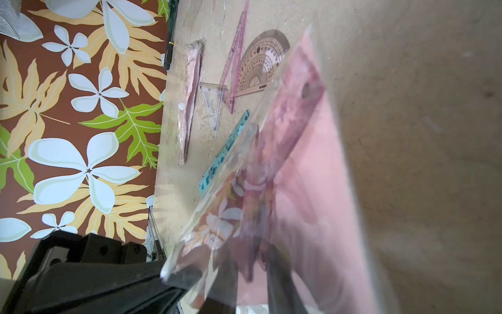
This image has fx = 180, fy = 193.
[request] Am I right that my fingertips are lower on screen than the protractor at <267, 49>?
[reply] Yes.
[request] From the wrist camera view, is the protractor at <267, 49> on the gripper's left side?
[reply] No
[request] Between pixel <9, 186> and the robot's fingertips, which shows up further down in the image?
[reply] The robot's fingertips are further down in the image.
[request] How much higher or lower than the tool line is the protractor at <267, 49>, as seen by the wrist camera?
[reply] Just 9.8 cm up.
